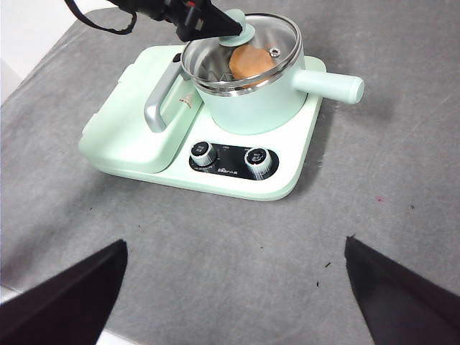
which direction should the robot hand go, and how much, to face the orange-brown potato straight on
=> right by 2.1 centimetres and up by 5.1 centimetres
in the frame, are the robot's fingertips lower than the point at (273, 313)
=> no
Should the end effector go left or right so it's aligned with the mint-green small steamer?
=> right
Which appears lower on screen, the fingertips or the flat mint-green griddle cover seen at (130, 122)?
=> the fingertips
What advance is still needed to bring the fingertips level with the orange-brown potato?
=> approx. 33.9 centimetres
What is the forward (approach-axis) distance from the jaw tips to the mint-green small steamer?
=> approx. 31.7 centimetres
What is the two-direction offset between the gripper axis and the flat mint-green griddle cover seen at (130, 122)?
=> left by 16.6 centimetres and down by 4.1 centimetres
